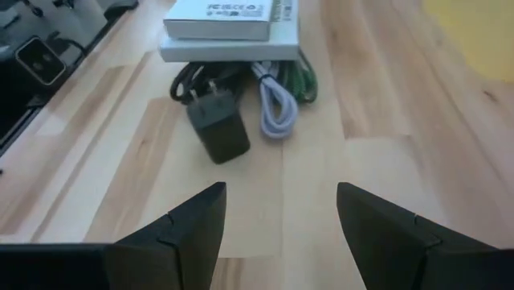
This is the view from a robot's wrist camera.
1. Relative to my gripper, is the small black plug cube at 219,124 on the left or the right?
left
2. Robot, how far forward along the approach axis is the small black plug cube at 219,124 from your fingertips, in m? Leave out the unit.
0.063
